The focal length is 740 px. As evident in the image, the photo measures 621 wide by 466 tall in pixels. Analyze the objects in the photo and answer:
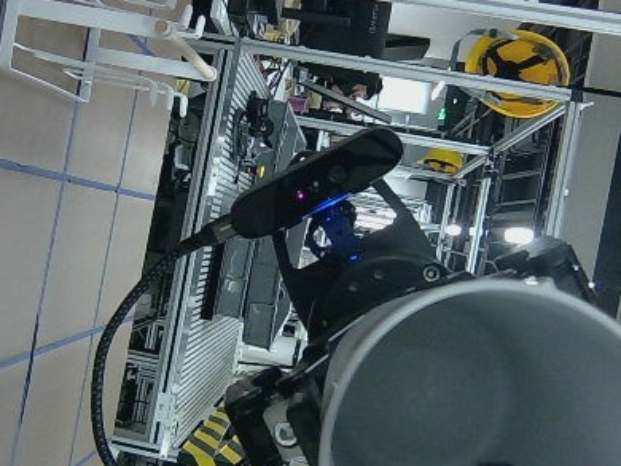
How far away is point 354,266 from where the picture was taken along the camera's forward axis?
1.034 feet

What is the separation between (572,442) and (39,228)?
0.839 metres

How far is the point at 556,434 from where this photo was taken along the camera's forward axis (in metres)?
0.204

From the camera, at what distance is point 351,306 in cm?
31.7

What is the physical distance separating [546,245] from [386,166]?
0.091 m

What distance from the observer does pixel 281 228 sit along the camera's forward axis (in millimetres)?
344

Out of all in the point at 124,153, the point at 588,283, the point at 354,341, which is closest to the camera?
the point at 354,341

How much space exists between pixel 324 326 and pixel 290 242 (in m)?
0.055

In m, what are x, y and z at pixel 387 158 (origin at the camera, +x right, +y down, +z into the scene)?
(0.035, -0.034, 0.340)

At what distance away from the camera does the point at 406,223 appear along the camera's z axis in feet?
1.100

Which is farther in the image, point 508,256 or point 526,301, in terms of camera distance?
point 508,256

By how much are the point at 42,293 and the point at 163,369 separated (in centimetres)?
93.9

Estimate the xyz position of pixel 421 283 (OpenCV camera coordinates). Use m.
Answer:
(0.046, 0.021, 0.308)

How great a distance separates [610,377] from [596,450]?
2.2 centimetres

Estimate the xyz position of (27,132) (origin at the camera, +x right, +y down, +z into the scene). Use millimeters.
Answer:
(-328, -117, 842)

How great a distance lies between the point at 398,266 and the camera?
31.3 centimetres

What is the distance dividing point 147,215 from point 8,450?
0.556 meters

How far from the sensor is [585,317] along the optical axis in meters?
0.174

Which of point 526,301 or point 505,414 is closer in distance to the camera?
point 526,301

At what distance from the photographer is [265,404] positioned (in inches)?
10.41

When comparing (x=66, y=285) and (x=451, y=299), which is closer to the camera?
(x=451, y=299)

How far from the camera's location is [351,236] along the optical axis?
333mm

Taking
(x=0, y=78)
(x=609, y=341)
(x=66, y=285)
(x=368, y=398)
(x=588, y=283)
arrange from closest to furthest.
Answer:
(x=609, y=341)
(x=368, y=398)
(x=588, y=283)
(x=0, y=78)
(x=66, y=285)
